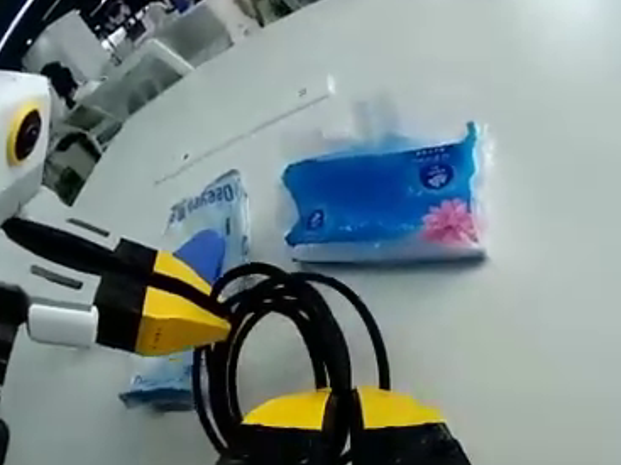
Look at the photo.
<question>From where this photo was taken, how far away is the tissue pack @ column 386, row 196?
(a) 0.155 m (b) 0.334 m (c) 0.106 m (d) 0.228 m</question>
<answer>(d)</answer>
<question>In the real world, how wide is the tissue pack @ column 386, row 196?
(a) 0.040 m (b) 0.077 m</question>
<answer>(b)</answer>
<question>How distant is the tissue pack @ column 386, row 196 from the wipes packet @ column 207, row 242?
(a) 0.183 m (b) 0.279 m (c) 0.120 m (d) 0.079 m</question>
<answer>(a)</answer>
